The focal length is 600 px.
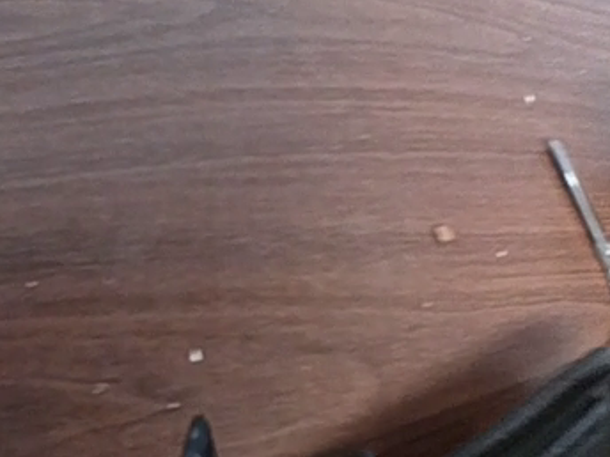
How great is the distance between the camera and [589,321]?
0.295 m

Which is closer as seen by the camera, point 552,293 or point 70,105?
point 70,105

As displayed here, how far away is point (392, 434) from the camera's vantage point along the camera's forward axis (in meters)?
0.238

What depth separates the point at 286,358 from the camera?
9.35 inches

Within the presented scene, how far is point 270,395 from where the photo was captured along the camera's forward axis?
23.0 centimetres

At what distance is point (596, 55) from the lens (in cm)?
39.3

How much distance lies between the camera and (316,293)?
0.253 metres

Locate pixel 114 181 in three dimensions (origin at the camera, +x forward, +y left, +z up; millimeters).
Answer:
(246, 81, 21)

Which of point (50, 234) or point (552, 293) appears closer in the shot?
point (50, 234)

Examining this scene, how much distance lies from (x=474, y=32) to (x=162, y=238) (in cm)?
23.7

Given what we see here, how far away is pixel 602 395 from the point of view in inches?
9.44

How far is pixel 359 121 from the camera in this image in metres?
0.296

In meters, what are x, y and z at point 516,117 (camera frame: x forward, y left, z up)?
(0.335, -0.124, 0.067)

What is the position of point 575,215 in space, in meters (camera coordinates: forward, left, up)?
(0.320, -0.155, 0.011)

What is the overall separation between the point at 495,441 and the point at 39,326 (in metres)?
0.186

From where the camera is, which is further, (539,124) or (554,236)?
(539,124)

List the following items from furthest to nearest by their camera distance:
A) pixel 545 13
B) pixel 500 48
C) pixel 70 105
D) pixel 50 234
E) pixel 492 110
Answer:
pixel 545 13 > pixel 500 48 > pixel 492 110 > pixel 70 105 > pixel 50 234

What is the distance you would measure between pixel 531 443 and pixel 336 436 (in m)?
0.083

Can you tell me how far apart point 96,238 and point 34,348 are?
2.04 inches

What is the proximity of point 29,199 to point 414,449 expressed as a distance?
0.194m

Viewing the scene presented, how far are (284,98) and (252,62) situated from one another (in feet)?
0.083

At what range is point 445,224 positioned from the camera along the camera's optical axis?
0.945ft

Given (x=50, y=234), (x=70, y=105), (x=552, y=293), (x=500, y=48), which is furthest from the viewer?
(x=500, y=48)
